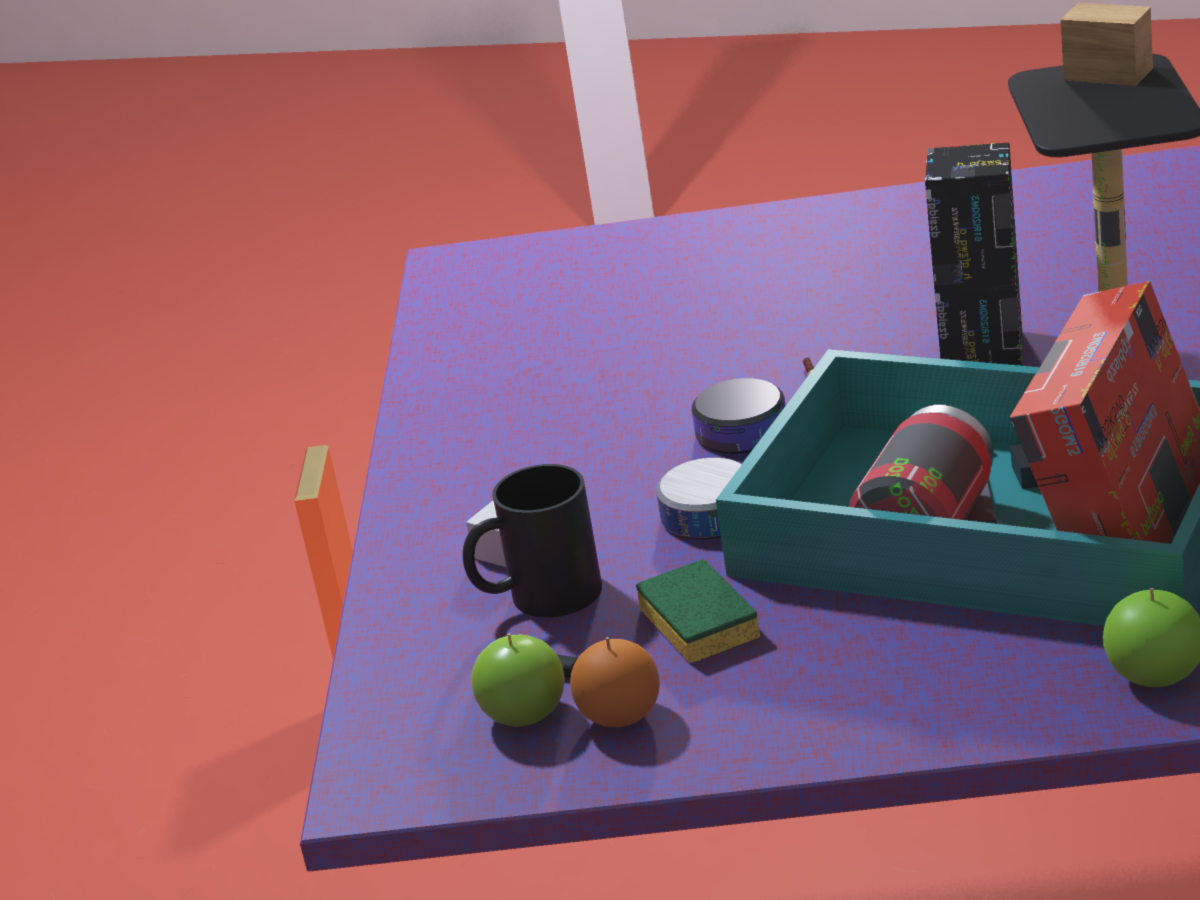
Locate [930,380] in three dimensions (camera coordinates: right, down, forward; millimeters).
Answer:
(290, -61, 2121)

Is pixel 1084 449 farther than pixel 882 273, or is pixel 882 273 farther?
pixel 882 273

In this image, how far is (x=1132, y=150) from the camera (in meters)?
4.739

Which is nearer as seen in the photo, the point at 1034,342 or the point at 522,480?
the point at 522,480

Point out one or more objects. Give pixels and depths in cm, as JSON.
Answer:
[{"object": "mug", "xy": [541, 542], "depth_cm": 195.3}, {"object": "sponge", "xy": [698, 610], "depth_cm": 192.0}]

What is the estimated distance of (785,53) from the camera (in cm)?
547.0

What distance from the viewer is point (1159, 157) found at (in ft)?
8.512

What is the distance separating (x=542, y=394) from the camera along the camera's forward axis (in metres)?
2.331

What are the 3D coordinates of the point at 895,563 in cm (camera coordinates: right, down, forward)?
(23.5, 9.0, 192.2)

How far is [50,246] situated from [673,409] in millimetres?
3132

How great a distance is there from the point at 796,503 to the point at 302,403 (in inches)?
97.51

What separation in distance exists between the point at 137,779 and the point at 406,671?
155.0 centimetres

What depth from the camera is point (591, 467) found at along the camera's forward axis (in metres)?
2.194

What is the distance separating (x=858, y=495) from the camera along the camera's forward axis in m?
1.939

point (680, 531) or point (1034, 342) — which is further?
point (1034, 342)

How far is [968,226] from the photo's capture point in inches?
85.61

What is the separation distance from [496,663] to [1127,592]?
48.2cm

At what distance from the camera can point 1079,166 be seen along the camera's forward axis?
2.604 meters
